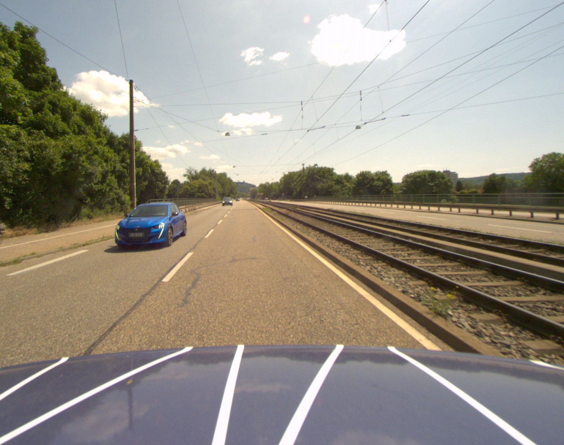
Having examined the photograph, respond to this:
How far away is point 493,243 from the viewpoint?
32.8ft

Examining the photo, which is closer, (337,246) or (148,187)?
(337,246)

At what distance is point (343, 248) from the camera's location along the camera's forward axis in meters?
9.05

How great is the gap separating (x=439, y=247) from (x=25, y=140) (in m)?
16.8

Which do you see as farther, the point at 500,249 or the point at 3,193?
the point at 3,193

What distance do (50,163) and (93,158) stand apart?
9.95 ft

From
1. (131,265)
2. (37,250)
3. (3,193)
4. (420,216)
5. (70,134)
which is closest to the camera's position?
(131,265)

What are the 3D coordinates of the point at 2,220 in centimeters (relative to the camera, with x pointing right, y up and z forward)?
(-1217, 2, 1112)

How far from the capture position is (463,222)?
18143 millimetres

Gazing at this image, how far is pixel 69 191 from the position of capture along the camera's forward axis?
15.3m

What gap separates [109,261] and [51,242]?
199 inches

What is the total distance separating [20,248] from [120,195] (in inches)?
540

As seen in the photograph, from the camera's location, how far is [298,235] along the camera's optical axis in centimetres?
1130

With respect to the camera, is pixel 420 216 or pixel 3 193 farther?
pixel 420 216

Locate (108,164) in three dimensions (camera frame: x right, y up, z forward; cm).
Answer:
(-1294, 427, 1983)

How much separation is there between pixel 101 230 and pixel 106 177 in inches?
243

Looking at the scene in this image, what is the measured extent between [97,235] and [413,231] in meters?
13.8

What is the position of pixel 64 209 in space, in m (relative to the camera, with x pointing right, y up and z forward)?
(-11.90, 0.69, 14.41)

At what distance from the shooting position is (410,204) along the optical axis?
101 ft

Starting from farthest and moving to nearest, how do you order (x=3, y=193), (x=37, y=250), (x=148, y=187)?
(x=148, y=187)
(x=3, y=193)
(x=37, y=250)

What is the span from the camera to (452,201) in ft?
101

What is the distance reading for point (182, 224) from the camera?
36.8 feet

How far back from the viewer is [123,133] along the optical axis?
28.8 meters
